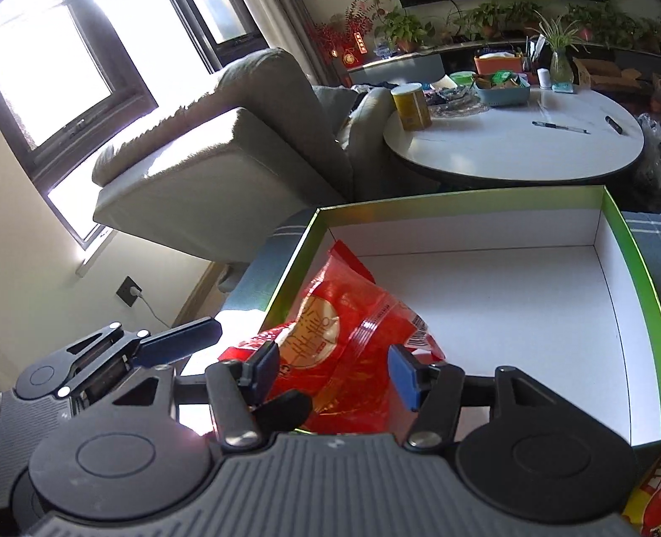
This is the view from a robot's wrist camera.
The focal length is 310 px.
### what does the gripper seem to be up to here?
it seems to be moving a red bag into or out of a box.

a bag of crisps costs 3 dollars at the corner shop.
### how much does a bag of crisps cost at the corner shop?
it costs 3 dollars.

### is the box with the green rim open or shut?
it's open, with its white inside showing.

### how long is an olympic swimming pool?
an olympic swimming pool is 50 metres long.

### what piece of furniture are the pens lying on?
the round white table

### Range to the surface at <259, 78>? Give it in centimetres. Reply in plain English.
About 40.4 centimeters from the camera.

